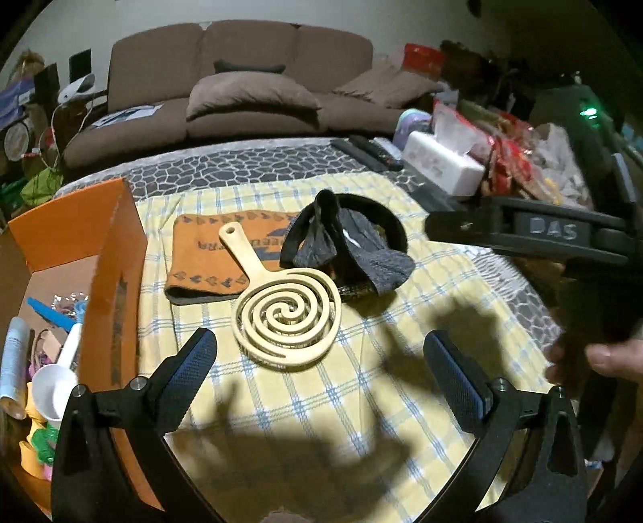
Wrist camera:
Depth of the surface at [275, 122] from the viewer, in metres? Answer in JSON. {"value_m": 0.867}
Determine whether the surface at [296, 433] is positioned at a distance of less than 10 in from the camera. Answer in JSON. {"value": true}
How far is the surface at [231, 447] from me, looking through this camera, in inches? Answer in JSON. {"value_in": 5.3}
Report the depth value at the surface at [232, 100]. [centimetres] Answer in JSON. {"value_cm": 74.3}
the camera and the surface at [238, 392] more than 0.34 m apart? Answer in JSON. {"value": false}
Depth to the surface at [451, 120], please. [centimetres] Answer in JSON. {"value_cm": 41.3}
